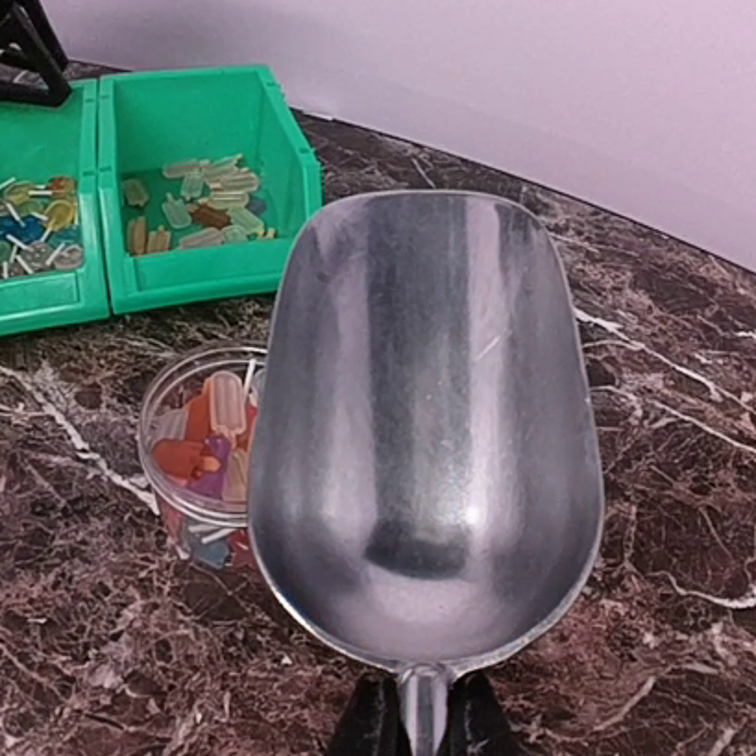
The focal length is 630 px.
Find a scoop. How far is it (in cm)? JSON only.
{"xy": [426, 505], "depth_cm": 10.6}
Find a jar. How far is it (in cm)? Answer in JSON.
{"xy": [204, 503], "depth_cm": 22.5}
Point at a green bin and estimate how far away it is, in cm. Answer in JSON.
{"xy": [163, 117], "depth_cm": 39.3}
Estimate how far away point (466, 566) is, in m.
0.10
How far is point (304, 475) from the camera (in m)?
0.10
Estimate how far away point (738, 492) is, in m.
0.35
